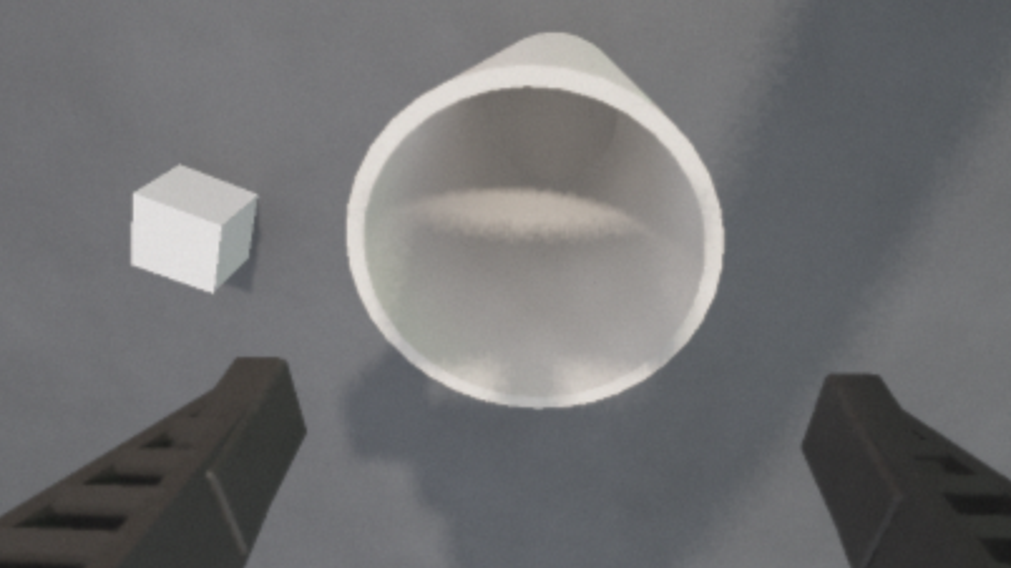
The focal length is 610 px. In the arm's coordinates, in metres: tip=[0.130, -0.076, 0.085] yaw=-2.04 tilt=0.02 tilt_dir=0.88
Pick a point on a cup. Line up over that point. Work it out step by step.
Cup: at (536, 229)
Going straight down, the gripper lands at: (565, 170)
Gap right in the image ≈ -0.007 m
Gap up in the image ≈ -0.006 m
Image right, in the arm's axes = (cos(yaw), sin(yaw)) = (cos(-2.04), sin(-2.04)) = (-0.452, -0.892)
Image up, in the arm's axes = (-sin(yaw), cos(yaw)) = (0.892, -0.452)
Move = gap right × image right + gap up × image up = -0.007 × (-0.452, -0.892) + (-0.006) × (0.892, -0.452) = (-0.002, 0.009) m
Goal = tip + move = (0.130, -0.076) + (-0.002, 0.009) = (0.128, -0.067) m
Distance to move = √((-0.002)² + 0.009²) = 0.009 m
Already lined up (within 0.02 m)? 0.009 < 0.02, so yes
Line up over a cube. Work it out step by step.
Cube: at (192, 227)
Going straight down, the gripper lands at: (565, 170)
Gap right in the image ≈ -0.122 m
Gap up in the image ≈ -0.015 m
Image right, in the arm's axes = (cos(yaw), sin(yaw)) = (cos(-2.04), sin(-2.04)) = (-0.452, -0.892)
Image up, in the arm's axes = (-sin(yaw), cos(yaw)) = (0.892, -0.452)
Move = gap right × image right + gap up × image up = -0.122 × (-0.452, -0.892) + (-0.015) × (0.892, -0.452) = (0.042, 0.116) m
Goal = tip + move = (0.130, -0.076) + (0.042, 0.116) = (0.172, 0.040) m
Distance to move = √(0.042² + 0.116²) = 0.123 m
Already lined up (within 0.02 m)? 0.123 ≥ 0.02, so no
